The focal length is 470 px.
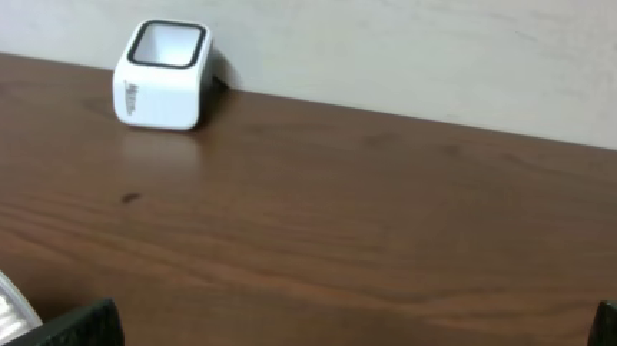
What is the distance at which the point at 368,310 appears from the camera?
315 mm

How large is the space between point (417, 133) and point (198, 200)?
0.275 metres

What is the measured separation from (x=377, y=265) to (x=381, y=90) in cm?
28.4

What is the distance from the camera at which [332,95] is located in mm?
591

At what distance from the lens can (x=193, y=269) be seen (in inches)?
13.31

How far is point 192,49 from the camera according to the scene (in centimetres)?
50.9

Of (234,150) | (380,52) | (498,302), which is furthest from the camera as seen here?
(380,52)

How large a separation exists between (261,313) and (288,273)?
0.136ft

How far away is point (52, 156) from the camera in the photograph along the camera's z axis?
0.446m

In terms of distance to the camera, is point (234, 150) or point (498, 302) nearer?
point (498, 302)

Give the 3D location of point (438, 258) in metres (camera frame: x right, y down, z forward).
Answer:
(0.105, 0.068, 0.365)

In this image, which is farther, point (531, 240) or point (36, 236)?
point (531, 240)

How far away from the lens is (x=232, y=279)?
0.332 metres

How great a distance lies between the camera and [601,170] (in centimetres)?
51.0

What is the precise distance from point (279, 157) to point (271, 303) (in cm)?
19.1

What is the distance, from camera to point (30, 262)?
0.334 metres

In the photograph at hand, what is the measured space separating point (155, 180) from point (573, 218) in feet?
1.287

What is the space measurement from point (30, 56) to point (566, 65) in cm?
67.9

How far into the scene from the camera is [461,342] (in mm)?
297

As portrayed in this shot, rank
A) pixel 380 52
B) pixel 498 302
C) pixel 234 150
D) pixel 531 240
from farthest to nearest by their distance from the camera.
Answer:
pixel 380 52 → pixel 234 150 → pixel 531 240 → pixel 498 302

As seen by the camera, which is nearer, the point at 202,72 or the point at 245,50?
the point at 202,72

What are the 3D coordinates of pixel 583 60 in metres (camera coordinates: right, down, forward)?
(0.320, -0.131, 0.512)

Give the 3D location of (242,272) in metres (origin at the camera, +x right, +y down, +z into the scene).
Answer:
(-0.046, 0.071, 0.338)
